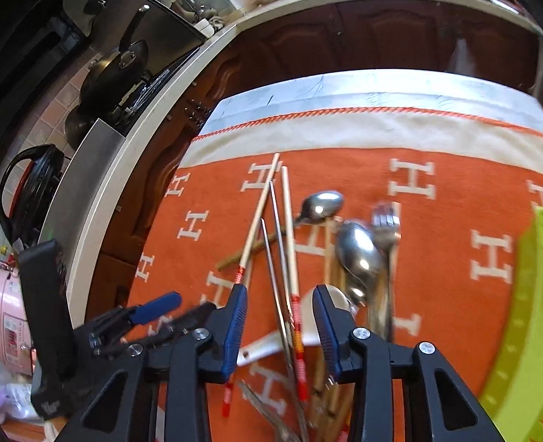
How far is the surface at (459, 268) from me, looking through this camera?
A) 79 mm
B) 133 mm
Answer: B)
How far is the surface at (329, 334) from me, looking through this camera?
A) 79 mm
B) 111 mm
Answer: A)
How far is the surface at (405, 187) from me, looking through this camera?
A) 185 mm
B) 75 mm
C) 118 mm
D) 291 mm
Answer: A)
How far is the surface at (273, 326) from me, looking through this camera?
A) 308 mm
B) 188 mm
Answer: B)
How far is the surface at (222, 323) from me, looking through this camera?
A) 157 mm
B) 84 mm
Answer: B)
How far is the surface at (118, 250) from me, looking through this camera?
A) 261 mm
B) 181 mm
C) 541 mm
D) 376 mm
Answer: D)
